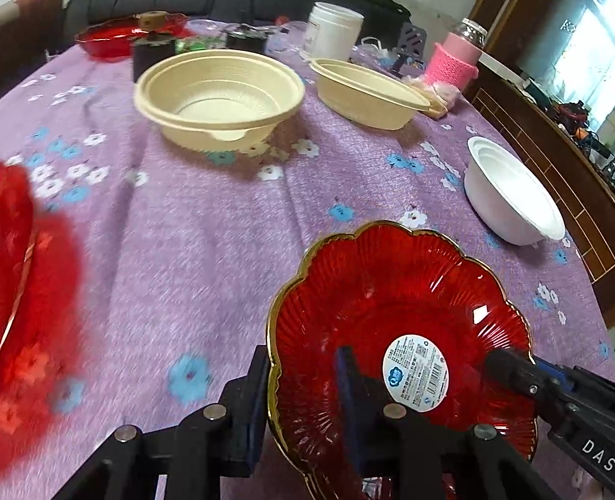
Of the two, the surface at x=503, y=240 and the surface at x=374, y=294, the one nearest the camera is the surface at x=374, y=294.
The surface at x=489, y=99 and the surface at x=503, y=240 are 118.6 cm apart.
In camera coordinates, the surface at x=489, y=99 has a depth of 104.0 cm.
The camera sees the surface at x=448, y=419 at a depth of 13.2 cm.
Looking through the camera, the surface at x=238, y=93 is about 27.7 cm away.
